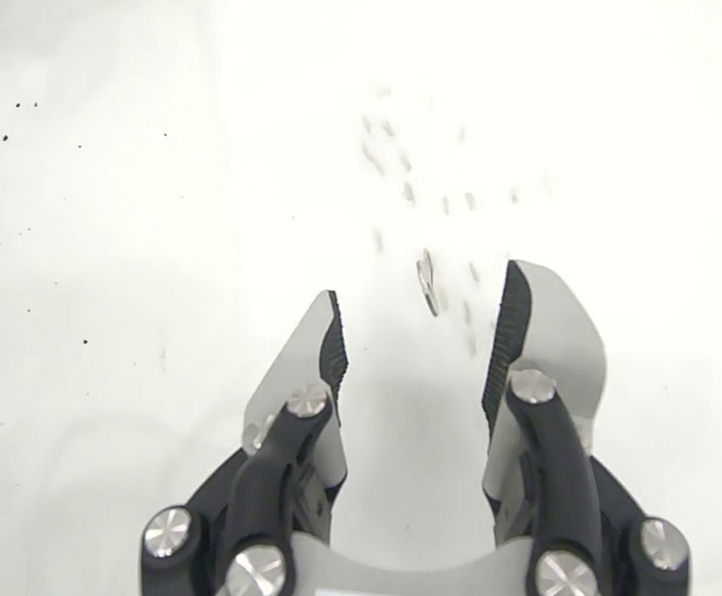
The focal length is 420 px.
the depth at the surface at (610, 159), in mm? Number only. 150
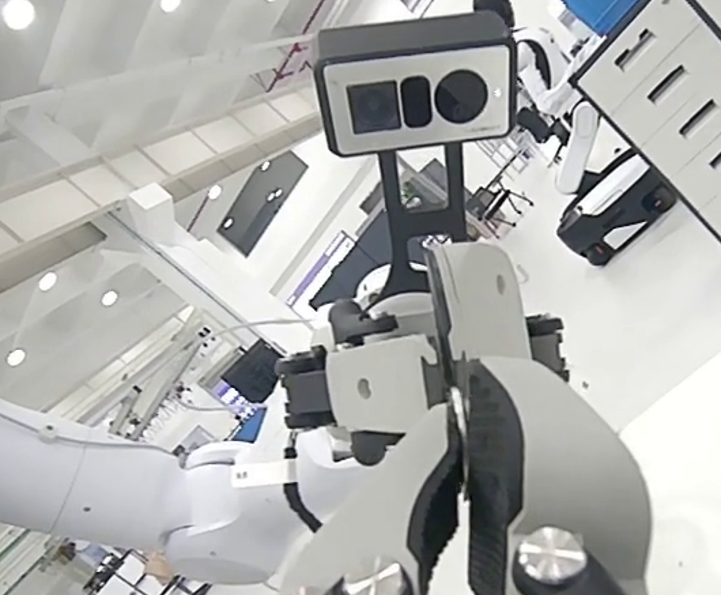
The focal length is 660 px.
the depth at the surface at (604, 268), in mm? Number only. 3459
